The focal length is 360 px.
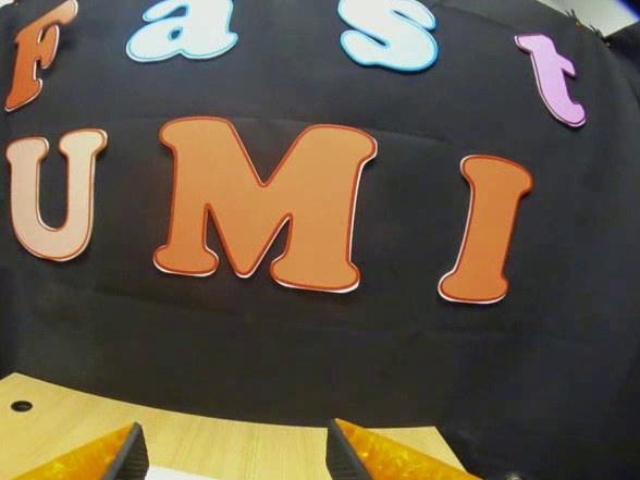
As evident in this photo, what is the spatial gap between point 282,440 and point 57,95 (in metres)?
0.944

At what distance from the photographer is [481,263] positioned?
0.625 metres

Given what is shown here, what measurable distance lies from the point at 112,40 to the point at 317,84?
436mm

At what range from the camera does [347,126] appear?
22.80 inches

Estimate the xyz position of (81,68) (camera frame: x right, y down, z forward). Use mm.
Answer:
(-450, -433, 514)

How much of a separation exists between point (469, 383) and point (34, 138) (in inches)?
43.79

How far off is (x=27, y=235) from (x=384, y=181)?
72.1 cm

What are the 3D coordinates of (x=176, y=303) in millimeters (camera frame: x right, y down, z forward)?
(-256, 129, 580)

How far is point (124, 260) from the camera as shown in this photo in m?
0.560

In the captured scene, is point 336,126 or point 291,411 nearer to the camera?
point 336,126

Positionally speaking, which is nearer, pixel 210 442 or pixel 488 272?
pixel 210 442

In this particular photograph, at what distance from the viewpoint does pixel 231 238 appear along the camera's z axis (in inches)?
22.47

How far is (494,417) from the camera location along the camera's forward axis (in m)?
0.690

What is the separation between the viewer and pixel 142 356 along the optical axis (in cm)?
59.2

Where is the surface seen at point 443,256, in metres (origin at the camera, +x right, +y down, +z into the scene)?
(0.231, 0.028, 0.618)

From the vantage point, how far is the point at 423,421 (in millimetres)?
682

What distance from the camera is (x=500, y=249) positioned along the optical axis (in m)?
0.626

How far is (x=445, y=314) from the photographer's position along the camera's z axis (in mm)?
633

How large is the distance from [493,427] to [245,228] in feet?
2.673

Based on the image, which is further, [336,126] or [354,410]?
[354,410]

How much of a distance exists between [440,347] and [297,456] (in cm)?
36.7
